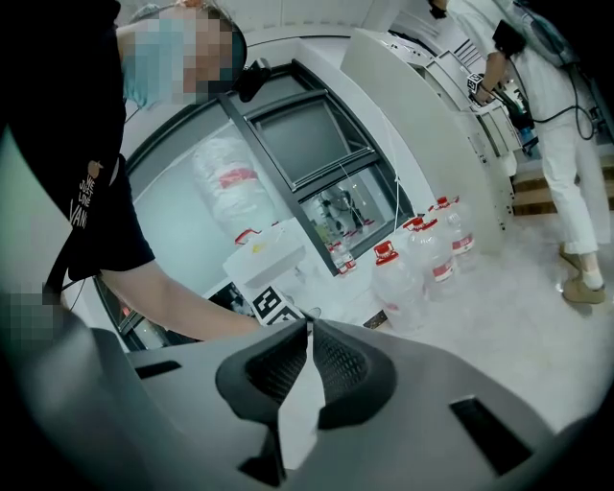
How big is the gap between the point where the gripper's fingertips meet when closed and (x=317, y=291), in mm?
455

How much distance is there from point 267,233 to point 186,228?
1.12 m

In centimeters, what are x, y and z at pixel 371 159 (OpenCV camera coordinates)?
(61.1, -82.4, 119.9)

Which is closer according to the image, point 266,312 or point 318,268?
point 266,312

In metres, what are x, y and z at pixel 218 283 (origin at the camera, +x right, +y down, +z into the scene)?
(-0.793, 0.333, 1.146)

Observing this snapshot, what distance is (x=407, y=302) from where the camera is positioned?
1.999ft

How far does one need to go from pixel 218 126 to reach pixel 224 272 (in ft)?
4.93

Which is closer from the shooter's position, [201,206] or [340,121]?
[201,206]

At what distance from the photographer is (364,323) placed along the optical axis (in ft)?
2.83

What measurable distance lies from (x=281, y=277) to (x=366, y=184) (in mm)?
1520

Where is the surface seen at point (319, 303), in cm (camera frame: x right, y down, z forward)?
(4.8, 22.7, 54.5)

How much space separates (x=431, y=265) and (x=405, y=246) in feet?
0.70

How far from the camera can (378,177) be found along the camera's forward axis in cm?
137.8

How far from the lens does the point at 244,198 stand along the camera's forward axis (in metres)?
0.51

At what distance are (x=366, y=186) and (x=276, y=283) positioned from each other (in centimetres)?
150.4

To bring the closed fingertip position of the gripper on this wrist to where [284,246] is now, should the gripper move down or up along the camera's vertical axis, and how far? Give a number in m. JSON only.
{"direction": "up", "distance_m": 0.049}

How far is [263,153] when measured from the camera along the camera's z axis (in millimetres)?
1044

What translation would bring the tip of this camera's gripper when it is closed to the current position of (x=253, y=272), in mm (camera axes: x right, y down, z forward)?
(-182, 42, 379)

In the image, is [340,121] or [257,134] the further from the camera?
[340,121]

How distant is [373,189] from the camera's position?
152.5cm

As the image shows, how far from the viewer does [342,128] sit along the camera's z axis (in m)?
1.31

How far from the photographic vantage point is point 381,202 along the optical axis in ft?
5.13

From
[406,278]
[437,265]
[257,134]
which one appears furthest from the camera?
[257,134]

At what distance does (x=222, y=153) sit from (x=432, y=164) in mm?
1331

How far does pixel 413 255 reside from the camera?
0.74m

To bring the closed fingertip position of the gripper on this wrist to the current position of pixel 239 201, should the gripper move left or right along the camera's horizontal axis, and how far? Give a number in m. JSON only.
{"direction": "left", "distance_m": 0.250}

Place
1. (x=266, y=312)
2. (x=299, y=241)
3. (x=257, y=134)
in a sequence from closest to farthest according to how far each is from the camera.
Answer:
(x=266, y=312)
(x=299, y=241)
(x=257, y=134)
